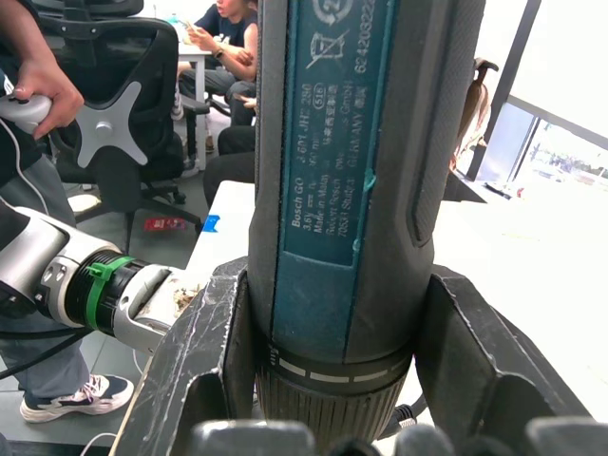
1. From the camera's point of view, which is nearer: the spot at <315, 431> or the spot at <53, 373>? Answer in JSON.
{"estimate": "spot at <315, 431>"}
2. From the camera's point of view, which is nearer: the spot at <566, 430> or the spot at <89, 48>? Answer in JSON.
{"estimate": "spot at <566, 430>"}
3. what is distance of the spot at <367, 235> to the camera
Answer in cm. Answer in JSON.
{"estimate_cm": 6.0}
